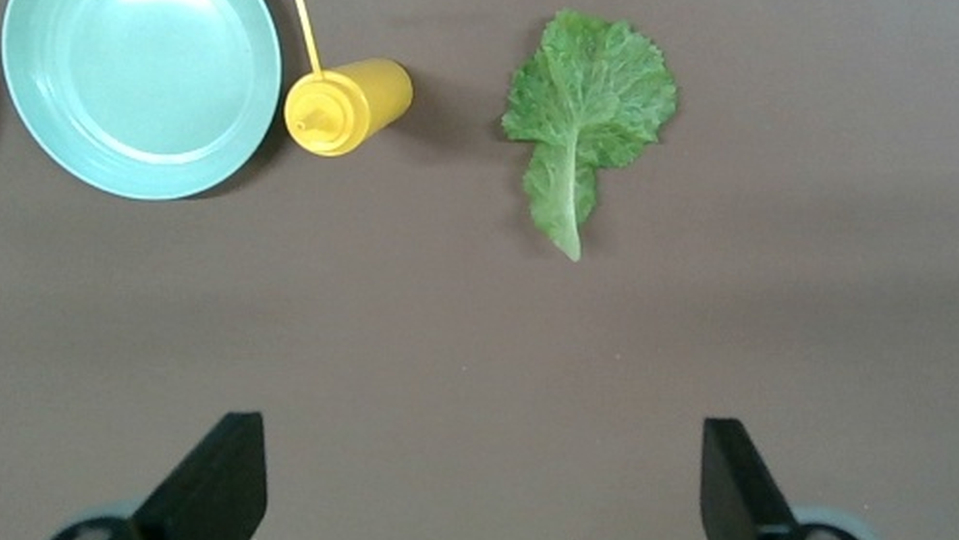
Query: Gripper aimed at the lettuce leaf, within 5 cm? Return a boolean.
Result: false
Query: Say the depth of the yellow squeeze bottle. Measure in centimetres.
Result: About 40.3 cm from the camera.
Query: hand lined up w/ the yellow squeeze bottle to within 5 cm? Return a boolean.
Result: false
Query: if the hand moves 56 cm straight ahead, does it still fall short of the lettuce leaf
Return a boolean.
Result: false
